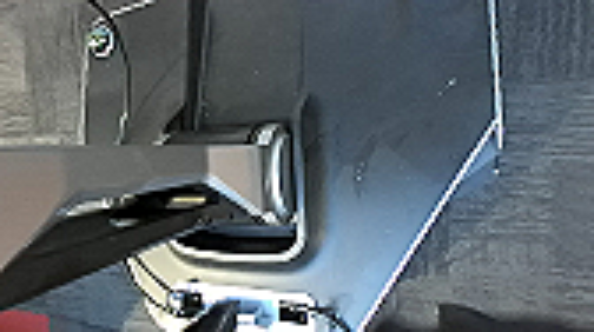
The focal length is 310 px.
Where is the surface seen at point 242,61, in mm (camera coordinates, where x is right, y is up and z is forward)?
(-76, 175, 502)

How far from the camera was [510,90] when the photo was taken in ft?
1.949

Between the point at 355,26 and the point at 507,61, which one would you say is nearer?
the point at 355,26

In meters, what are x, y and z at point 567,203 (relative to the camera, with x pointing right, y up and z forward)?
(0.518, -0.064, 0.567)

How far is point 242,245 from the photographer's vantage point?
0.452m

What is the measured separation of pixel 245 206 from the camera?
317 mm

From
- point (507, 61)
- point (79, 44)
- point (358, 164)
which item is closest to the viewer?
point (358, 164)

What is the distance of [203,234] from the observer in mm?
493

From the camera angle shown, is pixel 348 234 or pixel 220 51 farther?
pixel 220 51

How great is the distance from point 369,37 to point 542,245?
0.527 metres

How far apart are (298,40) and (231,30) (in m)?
0.128

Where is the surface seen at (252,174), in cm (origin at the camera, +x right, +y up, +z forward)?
(-3.7, -0.6, 31.9)

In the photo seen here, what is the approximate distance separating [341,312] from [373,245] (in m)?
0.098

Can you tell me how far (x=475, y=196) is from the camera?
0.616 m

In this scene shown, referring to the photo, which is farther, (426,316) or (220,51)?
(426,316)

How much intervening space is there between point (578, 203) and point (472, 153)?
388 millimetres

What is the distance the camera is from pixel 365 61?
403mm

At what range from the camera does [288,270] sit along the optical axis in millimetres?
422

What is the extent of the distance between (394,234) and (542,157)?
16.26 inches

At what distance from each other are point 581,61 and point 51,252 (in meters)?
0.801

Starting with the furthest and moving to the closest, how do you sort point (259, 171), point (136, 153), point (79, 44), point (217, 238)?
point (79, 44) > point (217, 238) > point (259, 171) > point (136, 153)

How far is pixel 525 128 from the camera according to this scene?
0.586 m

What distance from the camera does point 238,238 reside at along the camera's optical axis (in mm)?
484
